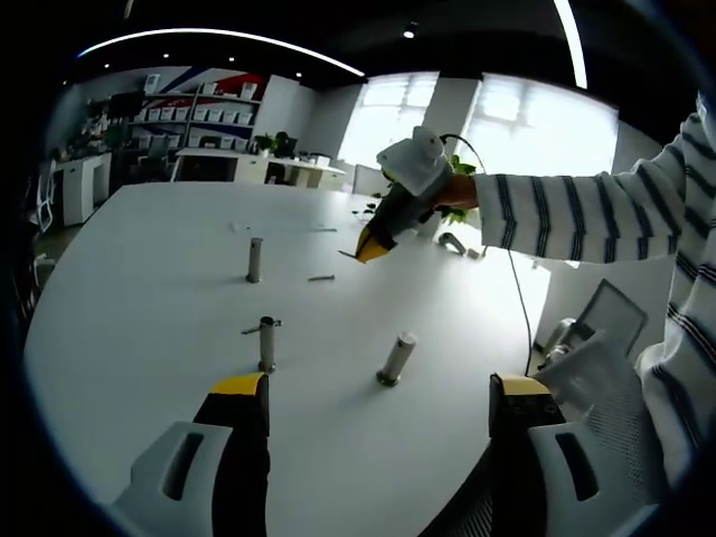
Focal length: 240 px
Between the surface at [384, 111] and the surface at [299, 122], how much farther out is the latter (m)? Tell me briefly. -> Just about 1.26 metres.
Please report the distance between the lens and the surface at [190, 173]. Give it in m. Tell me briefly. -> Looks like 3.31 metres.
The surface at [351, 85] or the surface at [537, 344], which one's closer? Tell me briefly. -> That would be the surface at [537, 344].
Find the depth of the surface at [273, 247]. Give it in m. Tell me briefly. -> The surface at [273, 247] sits about 0.45 metres away.
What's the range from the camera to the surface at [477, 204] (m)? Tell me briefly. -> 0.29 metres, roughly.
